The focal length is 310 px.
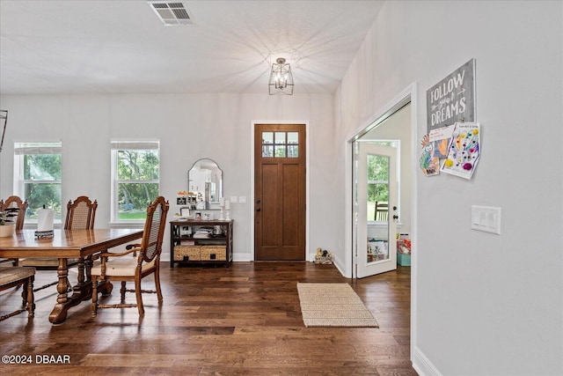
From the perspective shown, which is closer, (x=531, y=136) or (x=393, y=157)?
(x=531, y=136)

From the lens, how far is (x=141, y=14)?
3008 mm

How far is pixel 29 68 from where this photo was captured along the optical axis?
4.29 meters

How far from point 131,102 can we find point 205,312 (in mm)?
4055

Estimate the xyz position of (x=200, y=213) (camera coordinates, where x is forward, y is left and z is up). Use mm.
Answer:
(5324, 1419, -445)

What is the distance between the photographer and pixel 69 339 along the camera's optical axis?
2.46 metres

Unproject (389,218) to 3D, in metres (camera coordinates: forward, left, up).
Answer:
(4.57, -1.61, -0.46)

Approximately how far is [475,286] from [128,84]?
527cm

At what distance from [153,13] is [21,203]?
2.80m

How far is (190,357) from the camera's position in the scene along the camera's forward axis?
2.21m

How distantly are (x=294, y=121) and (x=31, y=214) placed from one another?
16.1 ft

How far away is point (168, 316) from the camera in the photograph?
2.90m

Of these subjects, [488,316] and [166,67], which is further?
[166,67]

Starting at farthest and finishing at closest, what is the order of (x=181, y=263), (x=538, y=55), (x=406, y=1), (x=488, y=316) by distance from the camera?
(x=181, y=263), (x=406, y=1), (x=488, y=316), (x=538, y=55)

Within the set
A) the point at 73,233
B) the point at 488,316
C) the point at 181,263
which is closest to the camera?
the point at 488,316

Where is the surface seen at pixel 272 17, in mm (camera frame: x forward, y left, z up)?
(3012, 91, 1684)

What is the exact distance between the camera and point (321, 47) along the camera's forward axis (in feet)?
12.0

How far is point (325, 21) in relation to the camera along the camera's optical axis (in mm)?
3088

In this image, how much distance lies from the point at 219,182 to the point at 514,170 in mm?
4599

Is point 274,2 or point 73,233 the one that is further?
point 73,233

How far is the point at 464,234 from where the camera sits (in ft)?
5.11

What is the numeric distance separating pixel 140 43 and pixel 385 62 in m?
2.79

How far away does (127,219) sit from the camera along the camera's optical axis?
5.38 meters
